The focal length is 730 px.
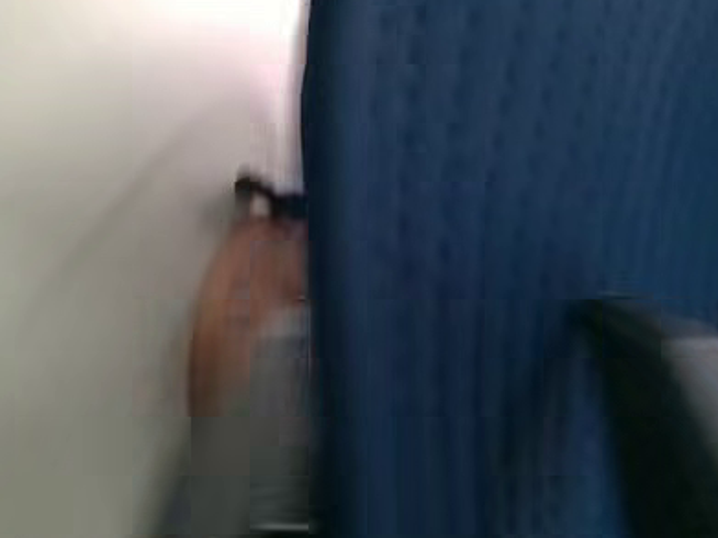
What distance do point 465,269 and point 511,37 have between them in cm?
2.5

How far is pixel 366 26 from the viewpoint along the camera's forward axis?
0.062m

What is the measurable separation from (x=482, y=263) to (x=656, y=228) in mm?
46

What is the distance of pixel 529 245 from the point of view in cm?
8.5

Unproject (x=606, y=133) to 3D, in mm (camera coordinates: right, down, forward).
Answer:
(33, -18, 96)

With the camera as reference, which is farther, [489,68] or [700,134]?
[700,134]

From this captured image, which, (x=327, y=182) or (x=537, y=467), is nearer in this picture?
(x=327, y=182)

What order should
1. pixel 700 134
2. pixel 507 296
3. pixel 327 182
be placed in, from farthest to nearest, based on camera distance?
pixel 700 134 > pixel 507 296 > pixel 327 182

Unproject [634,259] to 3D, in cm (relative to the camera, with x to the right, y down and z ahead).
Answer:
(4.0, -0.1, 10.7)

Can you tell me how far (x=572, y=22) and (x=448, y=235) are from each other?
0.033 m

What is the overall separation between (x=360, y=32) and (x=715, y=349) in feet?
0.157

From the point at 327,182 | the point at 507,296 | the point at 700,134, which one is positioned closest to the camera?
the point at 327,182

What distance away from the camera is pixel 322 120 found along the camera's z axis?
2.36 inches

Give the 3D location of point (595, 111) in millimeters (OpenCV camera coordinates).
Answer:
(30, -20, 93)

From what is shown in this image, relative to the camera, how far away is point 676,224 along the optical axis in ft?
0.382

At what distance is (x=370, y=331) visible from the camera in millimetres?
65

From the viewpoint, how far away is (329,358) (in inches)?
2.46

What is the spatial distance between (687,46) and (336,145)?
76 mm

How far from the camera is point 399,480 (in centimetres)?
6.8

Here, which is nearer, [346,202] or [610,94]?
[346,202]

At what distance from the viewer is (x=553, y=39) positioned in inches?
3.31

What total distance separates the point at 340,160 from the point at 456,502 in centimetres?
4.0

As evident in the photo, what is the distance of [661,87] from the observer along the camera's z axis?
10.6 centimetres
